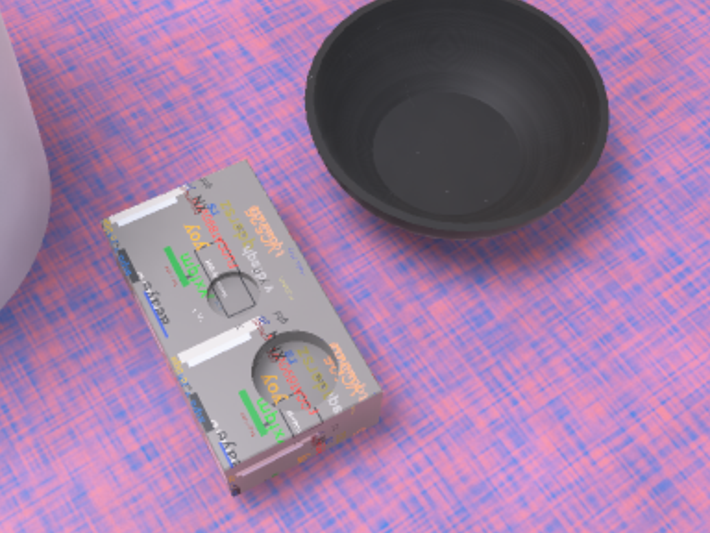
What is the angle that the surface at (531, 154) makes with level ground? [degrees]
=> 34 deg
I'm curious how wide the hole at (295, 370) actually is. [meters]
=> 0.03 m
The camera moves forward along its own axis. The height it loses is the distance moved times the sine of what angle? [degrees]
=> 62 deg
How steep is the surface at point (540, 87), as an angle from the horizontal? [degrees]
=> 52 deg
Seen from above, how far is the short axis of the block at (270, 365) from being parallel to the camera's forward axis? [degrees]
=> 61 deg
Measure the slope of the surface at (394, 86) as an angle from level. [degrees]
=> 37 deg
